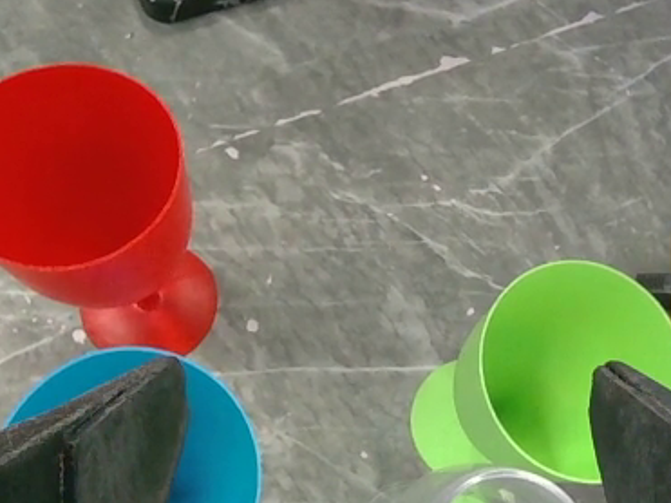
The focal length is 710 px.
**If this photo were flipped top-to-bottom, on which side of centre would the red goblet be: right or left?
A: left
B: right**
A

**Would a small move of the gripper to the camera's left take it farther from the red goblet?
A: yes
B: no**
B

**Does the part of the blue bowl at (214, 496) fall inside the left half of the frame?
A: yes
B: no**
A

